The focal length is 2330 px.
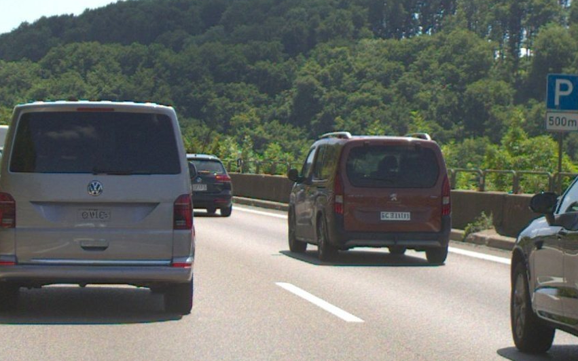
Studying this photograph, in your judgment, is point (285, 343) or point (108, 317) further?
point (108, 317)

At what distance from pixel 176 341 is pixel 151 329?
947mm

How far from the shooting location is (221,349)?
1773cm

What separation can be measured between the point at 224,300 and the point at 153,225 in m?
3.28

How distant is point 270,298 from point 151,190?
425cm

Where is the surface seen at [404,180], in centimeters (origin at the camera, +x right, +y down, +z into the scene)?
(157, 0, 3169)

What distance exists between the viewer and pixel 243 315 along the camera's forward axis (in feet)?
70.1

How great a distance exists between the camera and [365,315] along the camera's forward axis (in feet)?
71.3

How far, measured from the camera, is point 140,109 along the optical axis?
2031 centimetres

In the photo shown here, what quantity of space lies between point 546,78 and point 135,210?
62.7 ft

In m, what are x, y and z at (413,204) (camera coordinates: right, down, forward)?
(1.70, 0.32, 31.73)

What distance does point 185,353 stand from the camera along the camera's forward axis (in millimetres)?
17398

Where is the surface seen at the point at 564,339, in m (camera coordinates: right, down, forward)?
(2.03, 1.16, 17.19)

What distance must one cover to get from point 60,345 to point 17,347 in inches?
13.0

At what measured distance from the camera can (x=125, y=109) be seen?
20284 mm

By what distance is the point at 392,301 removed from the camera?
24.1 m

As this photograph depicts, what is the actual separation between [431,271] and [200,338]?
11.5 m

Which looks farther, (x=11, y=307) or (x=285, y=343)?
(x=11, y=307)

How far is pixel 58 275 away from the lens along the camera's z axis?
2000 centimetres

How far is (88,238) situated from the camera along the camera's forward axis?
789 inches
